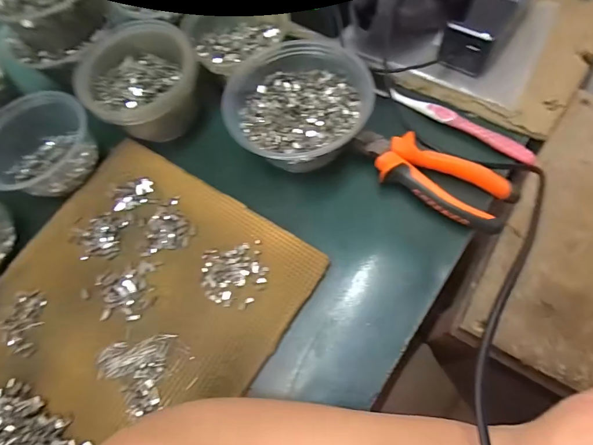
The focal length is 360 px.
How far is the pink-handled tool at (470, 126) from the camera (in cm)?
36.4
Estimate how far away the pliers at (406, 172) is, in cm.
33.7
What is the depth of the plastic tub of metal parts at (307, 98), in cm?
35.9
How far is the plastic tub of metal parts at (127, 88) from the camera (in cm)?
38.2
